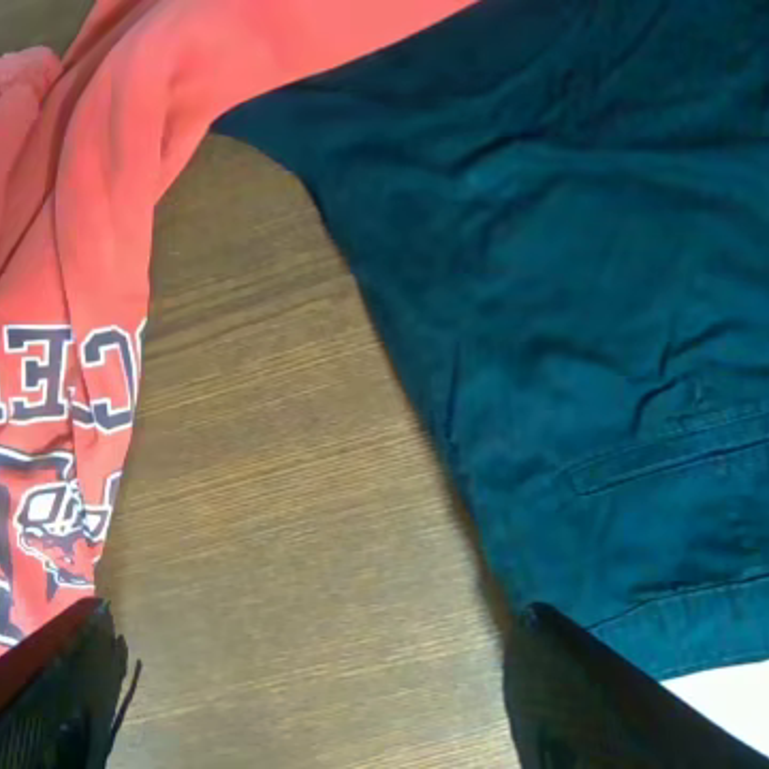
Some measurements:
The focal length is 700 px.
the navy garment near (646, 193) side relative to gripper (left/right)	right
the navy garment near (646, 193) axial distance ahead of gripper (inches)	9.8
